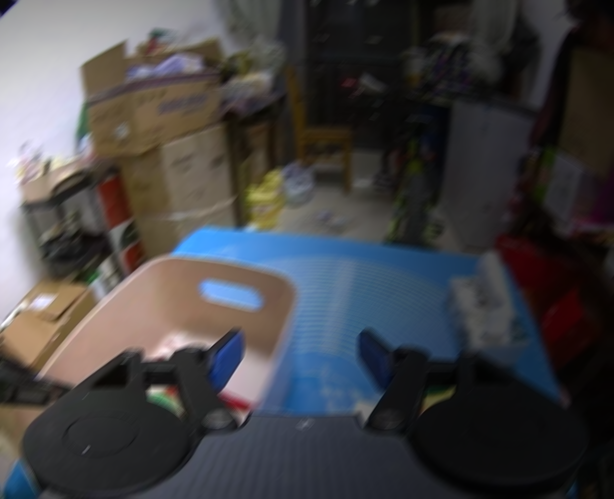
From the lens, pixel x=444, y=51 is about 133.4 centimeters away.
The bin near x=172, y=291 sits 34.5 centimeters from the camera.
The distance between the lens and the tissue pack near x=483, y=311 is 32.6 centimeters.
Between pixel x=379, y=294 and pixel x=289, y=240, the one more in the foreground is pixel x=379, y=294.
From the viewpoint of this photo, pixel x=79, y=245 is 84.9 centimeters away.
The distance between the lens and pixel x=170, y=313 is 35.5 centimeters.
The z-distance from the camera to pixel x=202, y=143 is 96.8 centimeters.
